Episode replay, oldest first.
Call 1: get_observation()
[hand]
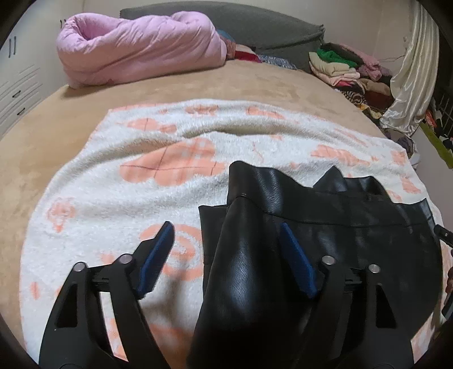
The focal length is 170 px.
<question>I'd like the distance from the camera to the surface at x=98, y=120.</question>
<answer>32.6 centimeters.</answer>
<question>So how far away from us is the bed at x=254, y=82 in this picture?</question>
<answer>65.4 centimeters.</answer>
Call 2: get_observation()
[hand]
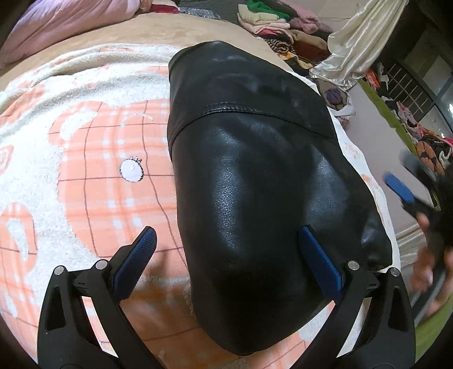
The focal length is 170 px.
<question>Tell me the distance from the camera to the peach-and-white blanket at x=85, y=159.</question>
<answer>14.6 centimeters.</answer>
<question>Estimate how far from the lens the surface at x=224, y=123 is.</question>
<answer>10.7 centimeters.</answer>
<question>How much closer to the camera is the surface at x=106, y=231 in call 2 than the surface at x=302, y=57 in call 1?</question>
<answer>120.6 centimeters.</answer>
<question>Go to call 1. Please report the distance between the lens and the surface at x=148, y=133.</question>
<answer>24.5 centimeters.</answer>
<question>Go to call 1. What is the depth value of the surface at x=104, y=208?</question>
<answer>17.0 centimeters.</answer>
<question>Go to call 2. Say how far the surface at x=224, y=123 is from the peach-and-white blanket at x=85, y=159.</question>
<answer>16.1 centimeters.</answer>
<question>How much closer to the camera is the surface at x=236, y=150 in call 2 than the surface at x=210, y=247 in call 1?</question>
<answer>3.7 centimeters.</answer>
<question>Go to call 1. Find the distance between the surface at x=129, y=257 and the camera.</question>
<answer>6.8 centimeters.</answer>
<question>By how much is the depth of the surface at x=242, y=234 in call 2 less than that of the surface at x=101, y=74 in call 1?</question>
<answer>40.2 centimeters.</answer>
